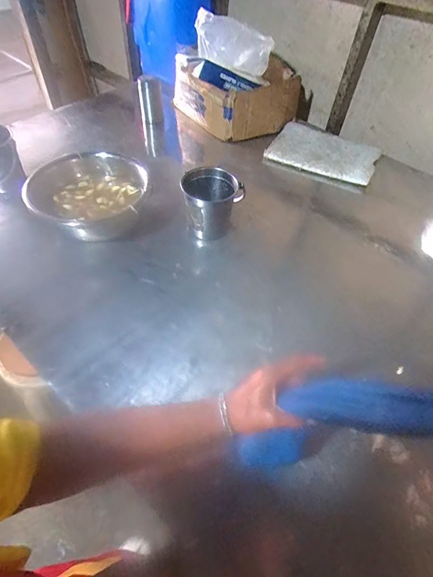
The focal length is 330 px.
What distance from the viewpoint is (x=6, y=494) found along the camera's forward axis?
292mm

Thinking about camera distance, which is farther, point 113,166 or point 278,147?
point 278,147

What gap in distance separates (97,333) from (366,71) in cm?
117.6

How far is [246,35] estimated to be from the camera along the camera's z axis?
103.2cm

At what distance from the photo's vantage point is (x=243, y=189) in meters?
0.808

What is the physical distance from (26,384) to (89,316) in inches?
17.25

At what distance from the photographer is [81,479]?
37.0cm

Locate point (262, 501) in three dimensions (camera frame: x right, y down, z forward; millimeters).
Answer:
(69, 322, 506)

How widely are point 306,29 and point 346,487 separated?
53.10 inches

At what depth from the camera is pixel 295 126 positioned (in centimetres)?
118.9

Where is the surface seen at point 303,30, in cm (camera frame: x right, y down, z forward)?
(29.9, -89.2, 112.8)

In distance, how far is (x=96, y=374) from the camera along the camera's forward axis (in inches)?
24.24

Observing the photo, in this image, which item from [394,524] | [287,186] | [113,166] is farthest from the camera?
[287,186]

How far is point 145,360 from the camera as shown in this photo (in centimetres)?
63.4

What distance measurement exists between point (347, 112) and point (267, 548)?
1311 millimetres

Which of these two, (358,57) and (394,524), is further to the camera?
(358,57)

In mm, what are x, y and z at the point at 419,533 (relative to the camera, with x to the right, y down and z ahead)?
(295, 355, 486)

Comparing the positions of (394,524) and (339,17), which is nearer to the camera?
(394,524)

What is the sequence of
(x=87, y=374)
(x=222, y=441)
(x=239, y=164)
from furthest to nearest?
(x=239, y=164), (x=87, y=374), (x=222, y=441)

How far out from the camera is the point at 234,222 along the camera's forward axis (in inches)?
34.26

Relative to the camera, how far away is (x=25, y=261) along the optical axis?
782 mm

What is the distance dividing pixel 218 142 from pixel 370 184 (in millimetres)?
524

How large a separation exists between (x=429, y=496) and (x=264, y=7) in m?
1.413
